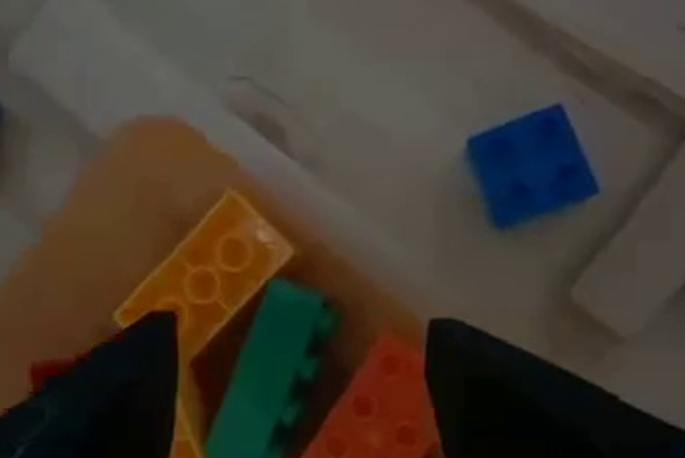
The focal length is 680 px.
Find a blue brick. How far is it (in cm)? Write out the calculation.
Pixel: (526, 158)
Endpoints: (480, 185), (580, 148)
Size in the image = sqrt((580 - 480)^2 + (185 - 148)^2) = 107 px
Real size ≈ 3.3 cm
Distance from the camera = focal length * real size / size in the image = 680 * 3.3 / 107 = 21.0 cm
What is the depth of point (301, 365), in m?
0.218
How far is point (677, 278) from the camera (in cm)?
21.2
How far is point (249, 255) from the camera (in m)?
0.232
